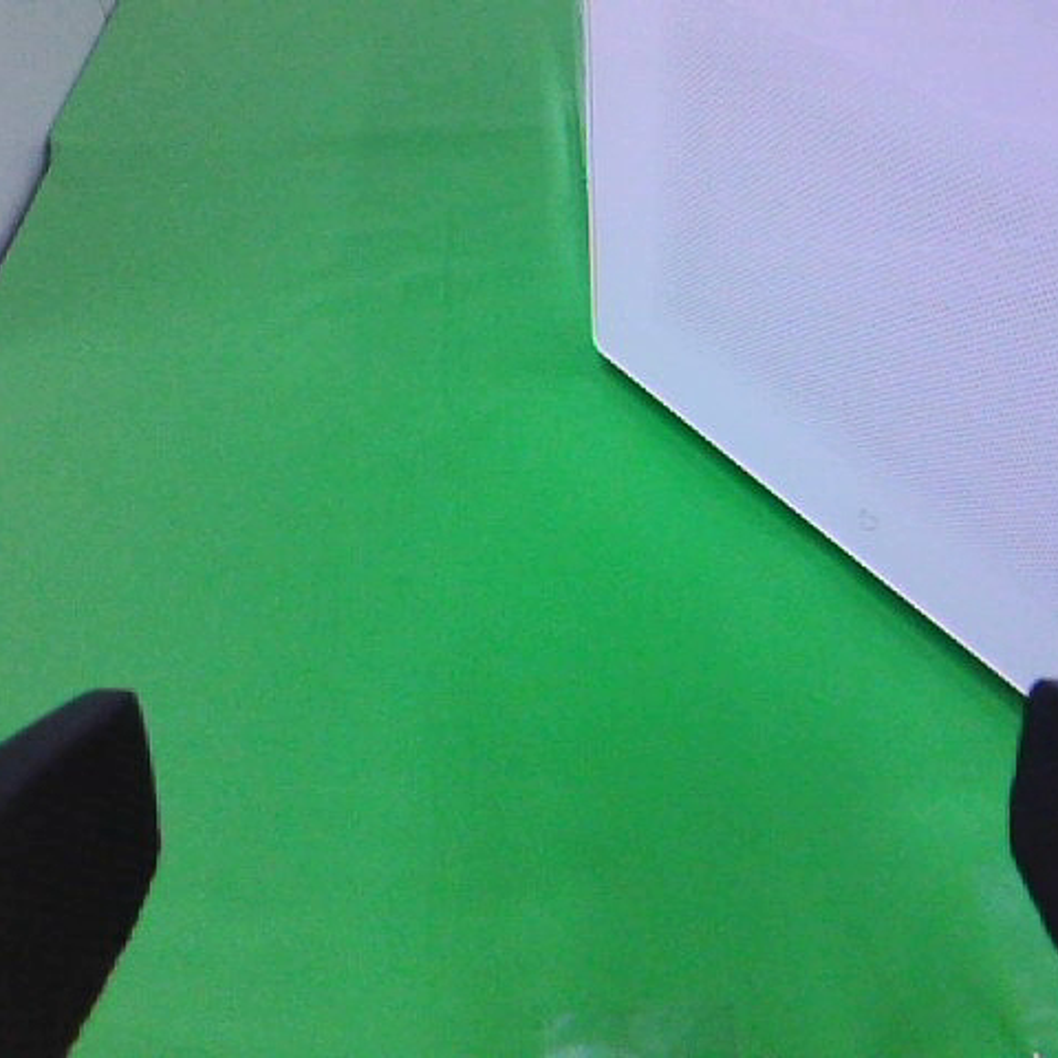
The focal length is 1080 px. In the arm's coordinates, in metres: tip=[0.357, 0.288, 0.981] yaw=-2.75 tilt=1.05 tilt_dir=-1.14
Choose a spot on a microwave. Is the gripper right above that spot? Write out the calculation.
Microwave: at (946, 329)
Where the gripper would land: below the picture
Offset right in the picture ≈ 0.110 m
Offset up in the picture ≈ 0.206 m
Picture right, in the arm's axes = (cos(yaw), sin(yaw)) = (cos(-2.75), sin(-2.75)) = (-0.924, -0.382)
Picture up, in the arm's axes = (-sin(yaw), cos(yaw)) = (0.382, -0.924)
Move = offset right × picture right + offset up × picture up = 0.110 × (-0.924, -0.382) + 0.206 × (0.382, -0.924) = (-0.023, -0.232) m
Goal = tip + move = (0.357, 0.288) + (-0.023, -0.232) = (0.334, 0.056) m
Length of the move = √((-0.023)² + (-0.232)²) = 0.233 m
Lined up (within 0.02 m)? 0.233 ≥ 0.02, so no
